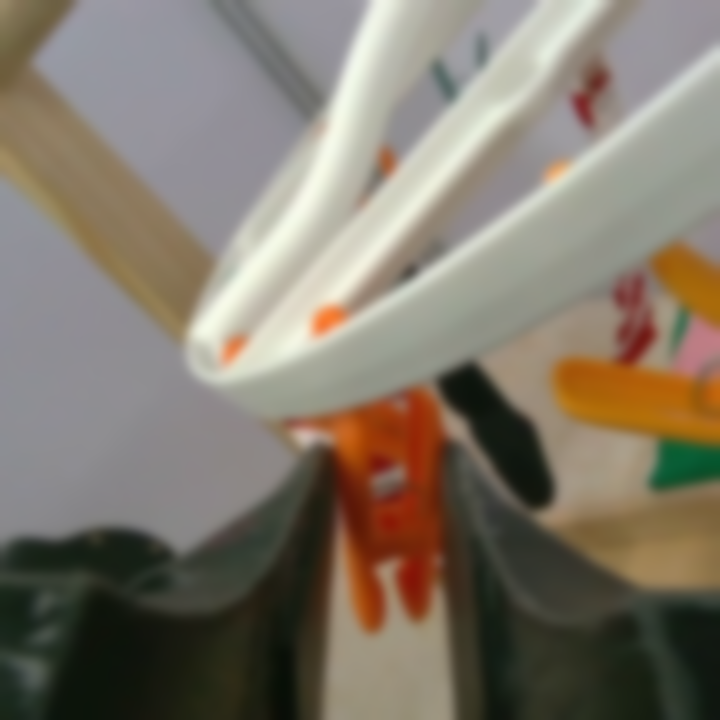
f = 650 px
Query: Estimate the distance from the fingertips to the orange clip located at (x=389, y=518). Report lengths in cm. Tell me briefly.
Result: Estimated at 1.4 centimeters.
